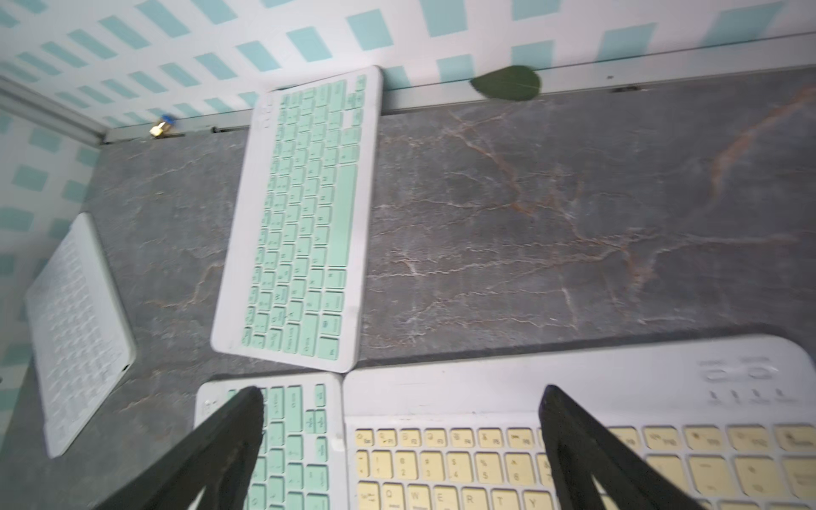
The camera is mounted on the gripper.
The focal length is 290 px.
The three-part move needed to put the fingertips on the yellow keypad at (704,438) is 15cm right, 5cm down and 3cm forward.
